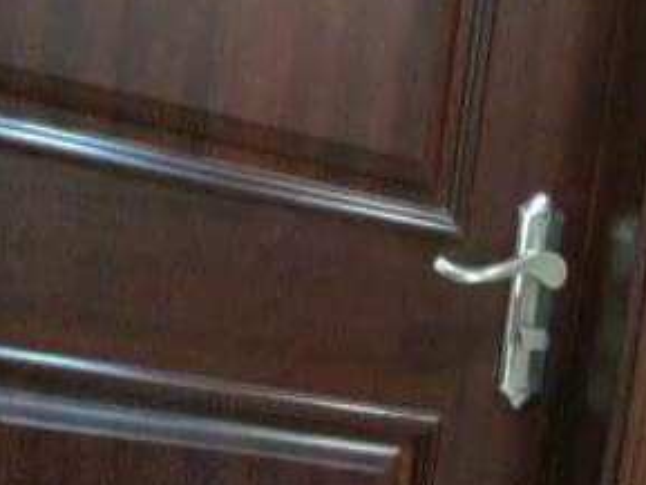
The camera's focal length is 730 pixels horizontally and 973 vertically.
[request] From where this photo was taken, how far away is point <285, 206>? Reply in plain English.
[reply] Close to 62.7 centimetres.
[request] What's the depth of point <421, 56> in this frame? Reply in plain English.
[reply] That's 63.3 centimetres.
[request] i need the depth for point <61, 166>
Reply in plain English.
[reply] That's 61.7 centimetres.
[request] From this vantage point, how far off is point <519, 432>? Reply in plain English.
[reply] Maybe 65.0 centimetres.
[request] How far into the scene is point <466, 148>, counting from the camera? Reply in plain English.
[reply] Close to 63.8 centimetres.
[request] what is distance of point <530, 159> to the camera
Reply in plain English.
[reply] Approximately 64.2 centimetres.
